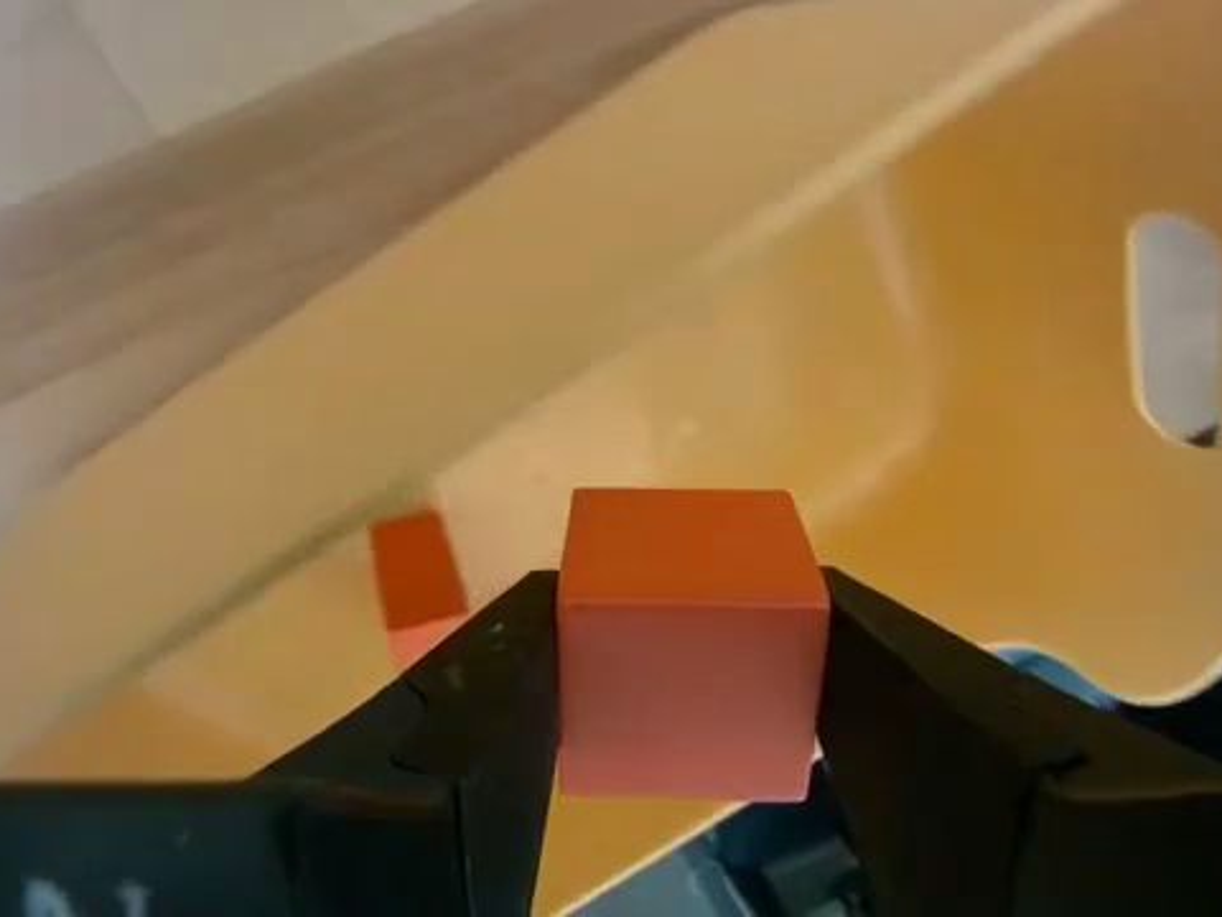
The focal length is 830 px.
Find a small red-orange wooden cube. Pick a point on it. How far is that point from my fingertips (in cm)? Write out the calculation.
Where the fingertips would meet: at (674, 611), depth: about 11.0 cm
Small red-orange wooden cube: at (688, 587), depth: about 9.3 cm
Forward = object depth - fingertip depth = 9.3 - 11.0 = -1.7 cm
Right of the fingertips: about 0.0 cm
Down from the fingertips: about -0.6 cm
Distance = sqrt(forward^2 + right^2 + down^2) = sqrt((-1.7)^2 + 0.0^2 + (-0.6)^2) = 1.8 cm
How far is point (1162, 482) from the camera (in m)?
0.149
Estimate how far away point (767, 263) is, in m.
0.165
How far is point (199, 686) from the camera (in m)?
0.178
